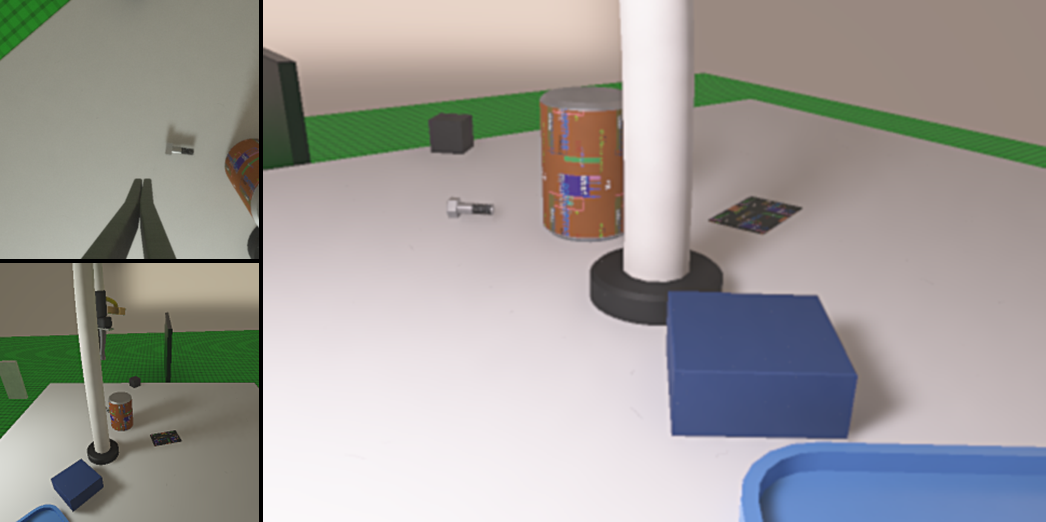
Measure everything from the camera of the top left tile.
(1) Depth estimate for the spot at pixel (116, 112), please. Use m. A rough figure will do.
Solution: 0.33 meters
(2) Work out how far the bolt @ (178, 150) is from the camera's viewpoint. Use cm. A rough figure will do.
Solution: 32 centimeters
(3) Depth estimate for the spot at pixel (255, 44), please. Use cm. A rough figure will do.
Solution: 29 centimeters
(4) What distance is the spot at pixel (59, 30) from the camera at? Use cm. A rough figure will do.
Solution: 32 centimeters
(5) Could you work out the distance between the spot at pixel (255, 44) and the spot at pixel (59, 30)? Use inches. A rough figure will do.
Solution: 10 inches
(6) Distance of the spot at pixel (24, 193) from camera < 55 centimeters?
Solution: yes
